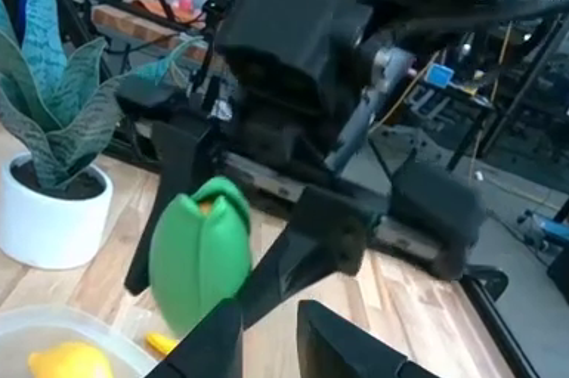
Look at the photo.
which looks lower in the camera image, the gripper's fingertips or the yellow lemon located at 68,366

The yellow lemon located at 68,366 is lower in the camera image.

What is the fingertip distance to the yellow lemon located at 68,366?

The gap is 239 millimetres.

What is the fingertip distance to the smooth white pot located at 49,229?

The gap is 352 millimetres.

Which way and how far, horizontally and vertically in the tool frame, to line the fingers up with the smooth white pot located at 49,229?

Go 171 millimetres left and 84 millimetres down.

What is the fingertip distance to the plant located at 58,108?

The gap is 332 millimetres.

